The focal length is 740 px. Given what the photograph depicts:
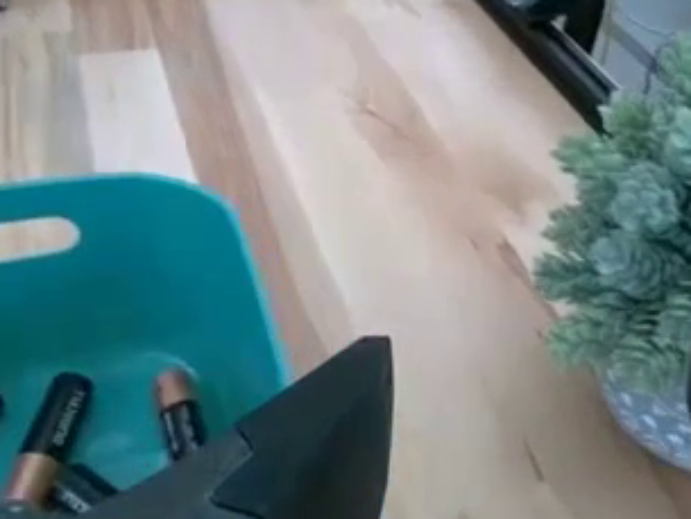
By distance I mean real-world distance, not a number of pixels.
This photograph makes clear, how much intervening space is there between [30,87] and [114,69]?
44 millimetres

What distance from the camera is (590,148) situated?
0.793ft

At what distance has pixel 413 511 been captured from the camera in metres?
0.253

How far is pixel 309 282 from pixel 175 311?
70mm

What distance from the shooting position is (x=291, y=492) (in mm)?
68

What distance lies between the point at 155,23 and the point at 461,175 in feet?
0.747

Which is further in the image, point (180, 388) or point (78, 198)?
point (180, 388)

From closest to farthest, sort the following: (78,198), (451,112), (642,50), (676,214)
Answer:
(676,214) → (78,198) → (451,112) → (642,50)

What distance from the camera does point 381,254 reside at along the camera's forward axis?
34.1 cm

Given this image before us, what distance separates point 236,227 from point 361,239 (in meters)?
0.124

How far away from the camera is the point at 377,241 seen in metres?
0.347

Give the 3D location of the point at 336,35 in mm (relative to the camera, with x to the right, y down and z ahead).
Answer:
(-4, -146, 483)

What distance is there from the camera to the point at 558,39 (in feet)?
1.510

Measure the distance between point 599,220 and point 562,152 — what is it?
0.027 m

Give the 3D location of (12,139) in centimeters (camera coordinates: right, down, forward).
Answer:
(-16.2, -6.0, 39.3)

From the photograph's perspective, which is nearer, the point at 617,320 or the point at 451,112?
the point at 617,320

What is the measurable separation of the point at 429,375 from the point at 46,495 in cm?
13.6

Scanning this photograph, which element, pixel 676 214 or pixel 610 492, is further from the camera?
pixel 610 492

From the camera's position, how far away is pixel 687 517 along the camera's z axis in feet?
0.817

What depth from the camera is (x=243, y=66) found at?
45.0 centimetres

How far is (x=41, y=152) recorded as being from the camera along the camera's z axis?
15.15 inches

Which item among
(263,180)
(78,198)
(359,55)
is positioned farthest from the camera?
(359,55)

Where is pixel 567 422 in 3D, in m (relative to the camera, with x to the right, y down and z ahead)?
(0.087, 0.064, 0.277)
